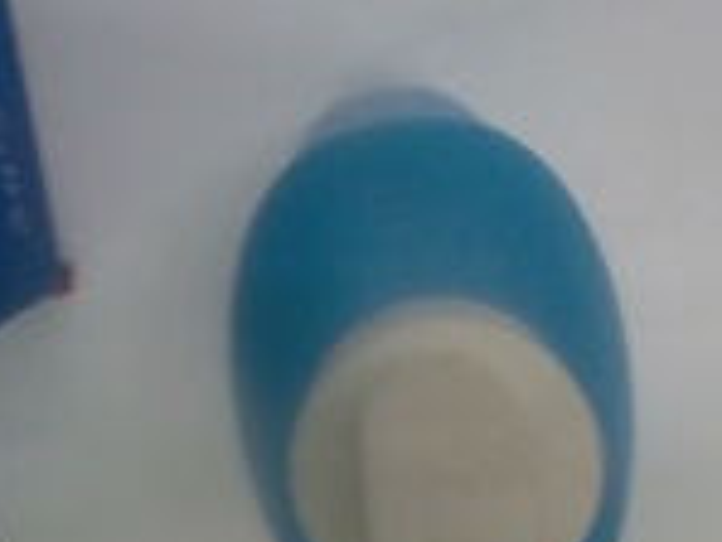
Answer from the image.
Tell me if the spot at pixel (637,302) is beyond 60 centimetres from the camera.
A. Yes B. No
B.
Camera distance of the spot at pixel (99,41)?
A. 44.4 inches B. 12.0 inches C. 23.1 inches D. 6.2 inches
B.
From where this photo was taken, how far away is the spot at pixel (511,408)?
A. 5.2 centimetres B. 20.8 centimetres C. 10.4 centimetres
C.
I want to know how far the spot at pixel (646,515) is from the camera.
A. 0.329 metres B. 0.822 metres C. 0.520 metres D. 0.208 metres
A.
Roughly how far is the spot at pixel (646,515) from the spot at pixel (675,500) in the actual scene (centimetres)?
1.0 centimetres
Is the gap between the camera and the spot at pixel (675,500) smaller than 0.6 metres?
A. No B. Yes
B.
